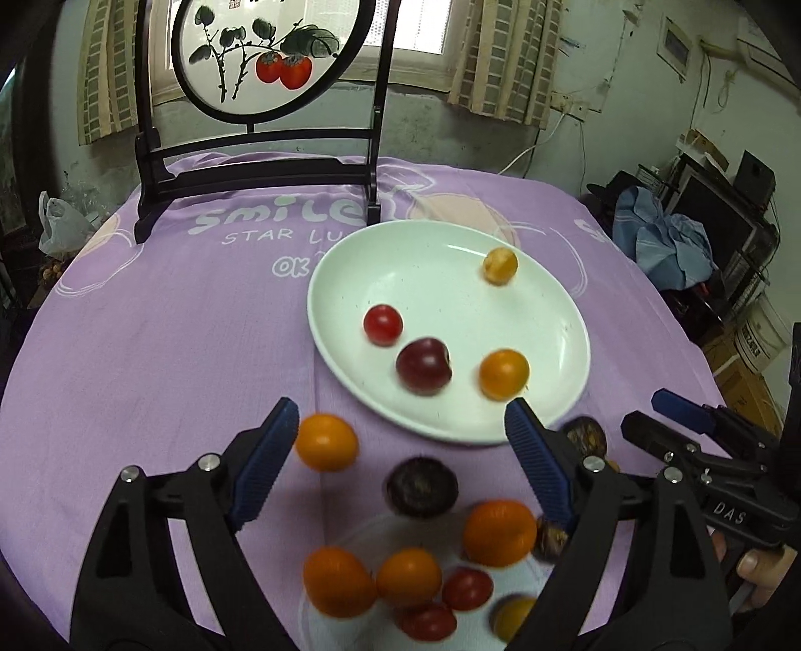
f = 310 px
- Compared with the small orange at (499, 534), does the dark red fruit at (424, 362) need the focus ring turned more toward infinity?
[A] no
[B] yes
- B
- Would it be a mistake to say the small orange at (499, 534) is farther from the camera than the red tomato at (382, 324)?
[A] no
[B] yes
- B
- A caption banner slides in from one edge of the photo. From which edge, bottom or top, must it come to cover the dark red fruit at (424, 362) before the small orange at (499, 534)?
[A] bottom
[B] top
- B
